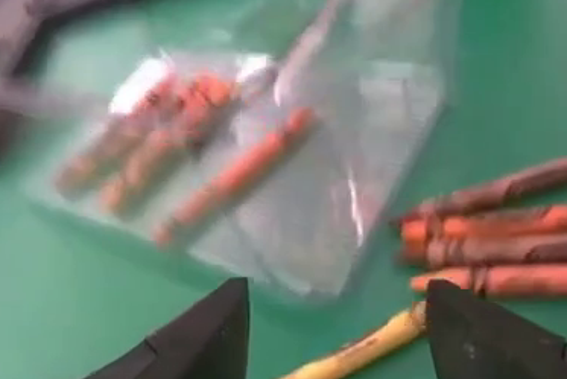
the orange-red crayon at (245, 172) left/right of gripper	left
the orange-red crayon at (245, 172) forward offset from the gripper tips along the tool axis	11.5 cm
